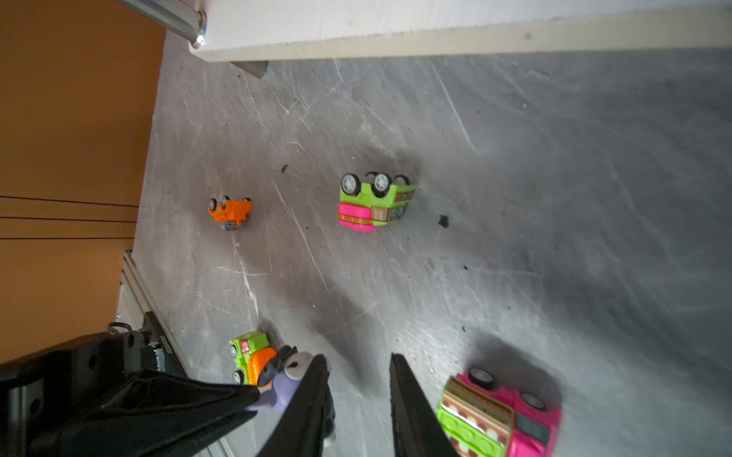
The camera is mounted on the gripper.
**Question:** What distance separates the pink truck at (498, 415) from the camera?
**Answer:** 11.1 cm, roughly.

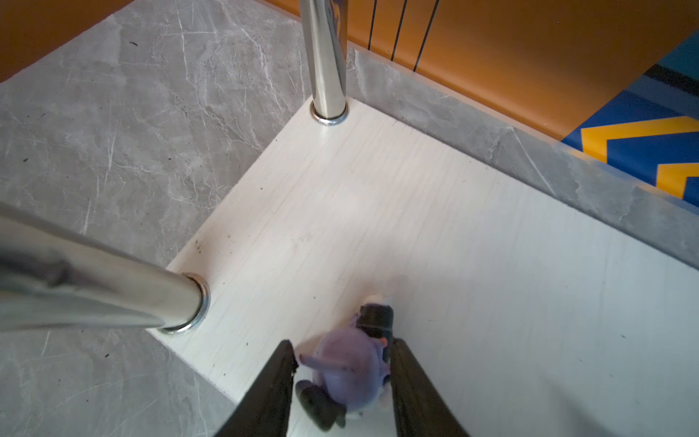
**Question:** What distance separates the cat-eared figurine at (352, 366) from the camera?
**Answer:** 9.8 cm, roughly.

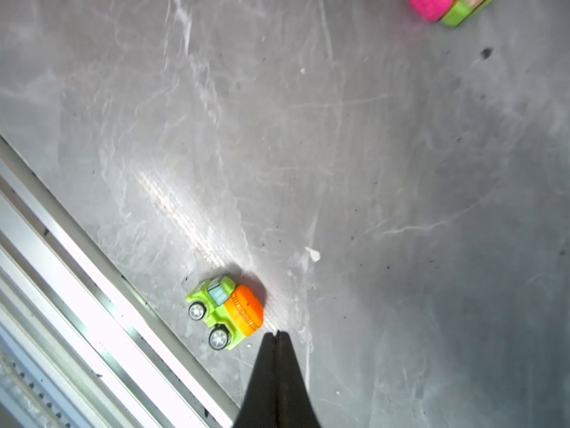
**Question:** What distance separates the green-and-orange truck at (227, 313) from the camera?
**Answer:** 16.1 cm, roughly.

